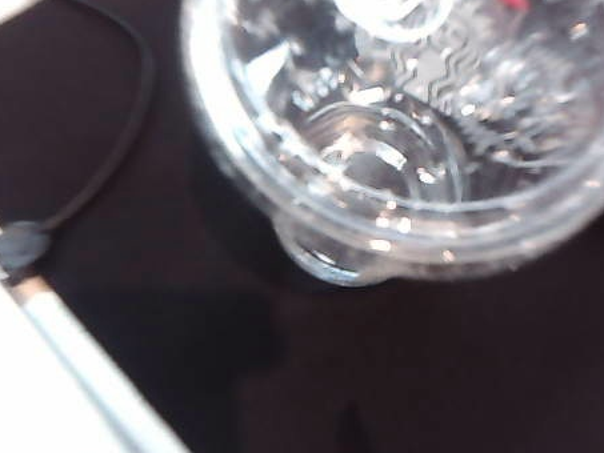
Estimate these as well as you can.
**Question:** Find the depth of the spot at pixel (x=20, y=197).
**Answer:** 8.4 inches

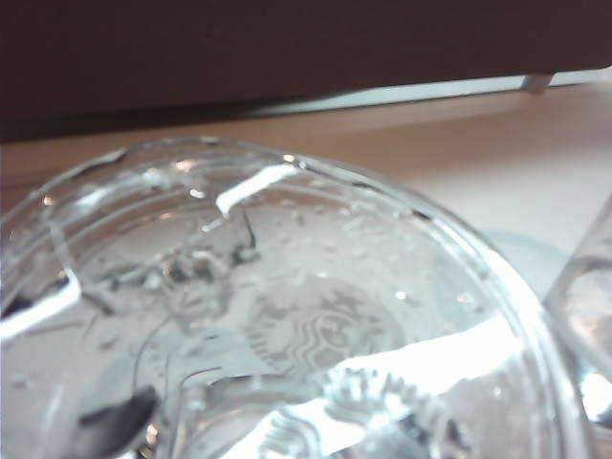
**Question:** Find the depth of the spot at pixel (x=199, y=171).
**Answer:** 10.2 inches

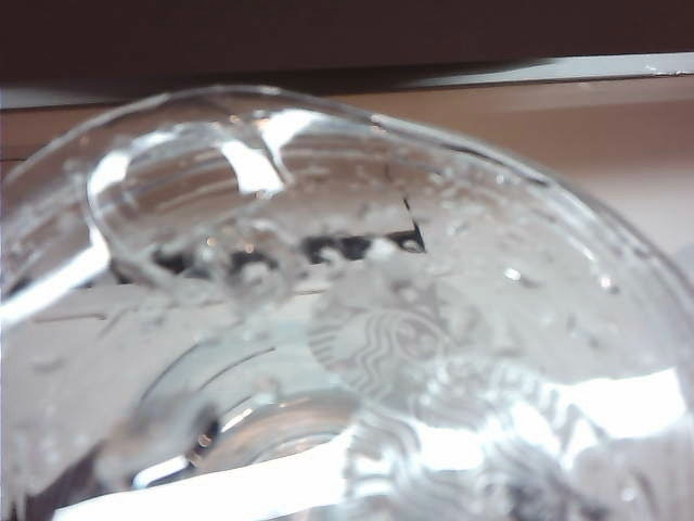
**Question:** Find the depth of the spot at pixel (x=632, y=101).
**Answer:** 12.5 inches

